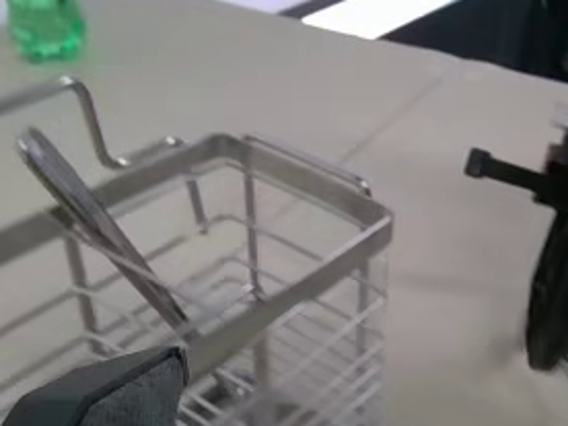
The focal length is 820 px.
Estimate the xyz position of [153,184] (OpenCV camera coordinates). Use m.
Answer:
(-0.043, -0.009, 0.282)

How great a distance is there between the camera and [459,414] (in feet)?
1.17

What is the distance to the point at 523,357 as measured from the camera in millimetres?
384

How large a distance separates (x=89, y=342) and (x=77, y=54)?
1.365ft

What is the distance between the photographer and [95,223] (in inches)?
10.45

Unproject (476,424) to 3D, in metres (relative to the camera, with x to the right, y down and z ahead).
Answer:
(0.087, 0.095, 0.351)

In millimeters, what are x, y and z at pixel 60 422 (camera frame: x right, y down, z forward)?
(-20, 19, 74)

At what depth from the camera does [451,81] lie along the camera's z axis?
28.02 inches

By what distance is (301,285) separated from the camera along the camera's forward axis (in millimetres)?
231

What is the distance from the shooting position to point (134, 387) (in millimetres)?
87

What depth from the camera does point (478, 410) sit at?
0.36m

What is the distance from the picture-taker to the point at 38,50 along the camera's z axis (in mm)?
728

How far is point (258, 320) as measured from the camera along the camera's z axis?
0.730 ft
